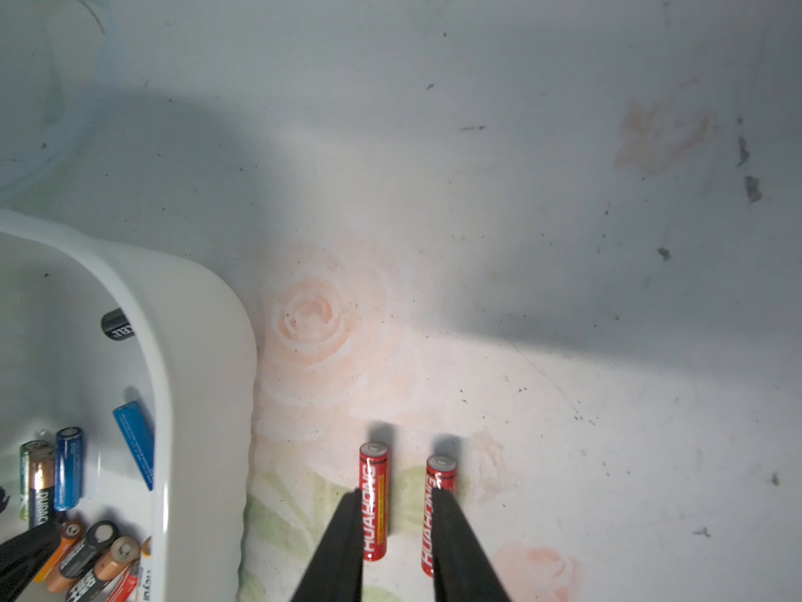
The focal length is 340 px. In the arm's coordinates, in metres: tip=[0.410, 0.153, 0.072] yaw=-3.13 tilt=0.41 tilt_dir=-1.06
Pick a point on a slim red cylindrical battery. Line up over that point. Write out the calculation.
Slim red cylindrical battery: at (375, 454)
Spot straight below the gripper: (412, 413)
Offset right in the picture ≈ -0.014 m
Offset up in the picture ≈ -0.015 m
Picture right, in the arm's axes = (cos(yaw), sin(yaw)) = (cos(-3.13), sin(-3.13)) = (-1.000, -0.012)
Picture up, in the arm's axes = (-sin(yaw), cos(yaw)) = (0.012, -1.000)
Move = offset right * picture right + offset up * picture up = -0.014 * (-1.000, -0.012) + (-0.015) * (0.012, -1.000) = (0.014, 0.015) m
New position = tip + move = (0.410, 0.153) + (0.014, 0.015) = (0.424, 0.168) m
Distance to move = sqrt(0.014^2 + 0.015^2) = 0.021 m
Lined up to begin with (within 0.02 m)? 0.021 >= 0.02, so no
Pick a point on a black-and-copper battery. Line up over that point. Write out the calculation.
Black-and-copper battery: at (41, 456)
Spot straight below the gripper: (412, 413)
Offset right in the picture ≈ -0.202 m
Offset up in the picture ≈ -0.037 m
Picture right, in the arm's axes = (cos(yaw), sin(yaw)) = (cos(-3.13), sin(-3.13)) = (-1.000, -0.012)
Picture up, in the arm's axes = (-sin(yaw), cos(yaw)) = (0.012, -1.000)
Move = offset right * picture right + offset up * picture up = -0.202 * (-1.000, -0.012) + (-0.037) * (0.012, -1.000) = (0.202, 0.039) m
New position = tip + move = (0.410, 0.153) + (0.202, 0.039) = (0.612, 0.192) m
Distance to move = sqrt(0.202^2 + 0.039^2) = 0.206 m
Lined up to begin with (within 0.02 m)? 0.206 >= 0.02, so no
